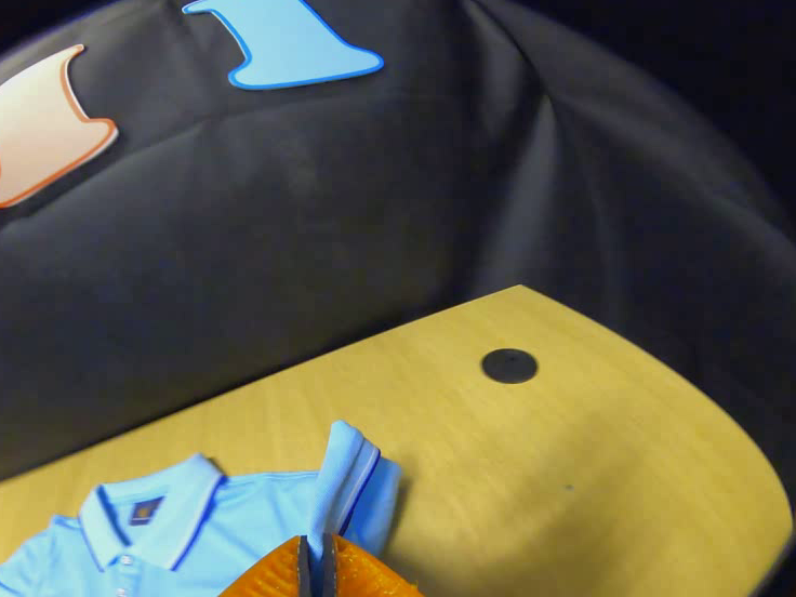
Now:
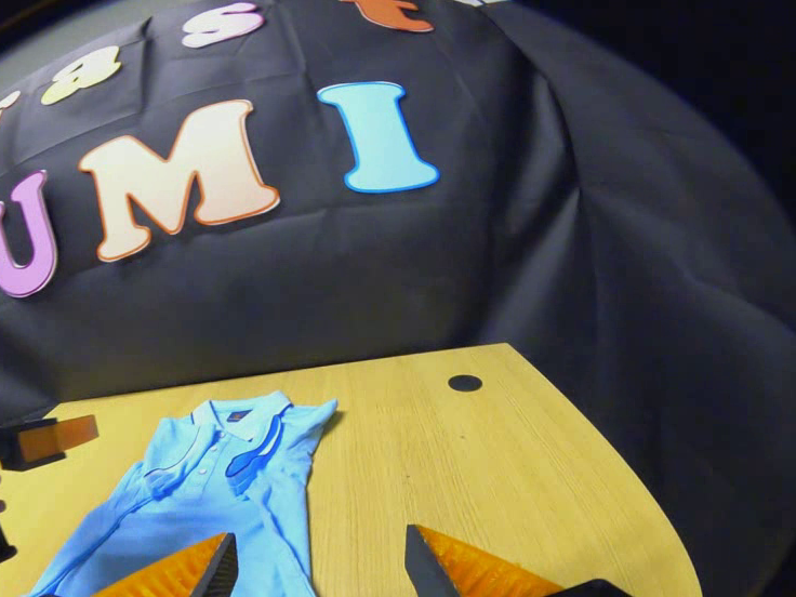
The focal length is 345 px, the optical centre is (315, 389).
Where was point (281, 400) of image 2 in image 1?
[204, 472]
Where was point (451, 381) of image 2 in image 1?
[485, 365]
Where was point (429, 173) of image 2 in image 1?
[367, 59]
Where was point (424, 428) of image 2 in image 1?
[503, 496]
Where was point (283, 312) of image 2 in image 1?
[164, 309]
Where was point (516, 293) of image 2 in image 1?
[511, 218]
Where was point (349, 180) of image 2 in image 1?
[237, 77]
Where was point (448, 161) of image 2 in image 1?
[391, 47]
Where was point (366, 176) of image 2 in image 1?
[264, 70]
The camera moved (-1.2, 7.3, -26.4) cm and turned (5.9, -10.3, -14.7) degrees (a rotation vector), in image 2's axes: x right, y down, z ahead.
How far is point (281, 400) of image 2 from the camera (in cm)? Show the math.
Same point in image 1: (204, 472)
Lens distortion: too large to triangulate
Depth by eye ≈ 53.3 cm
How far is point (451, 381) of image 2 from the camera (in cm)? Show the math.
Same point in image 1: (485, 365)
Lens distortion: too large to triangulate
Depth by eye ≈ 51.5 cm
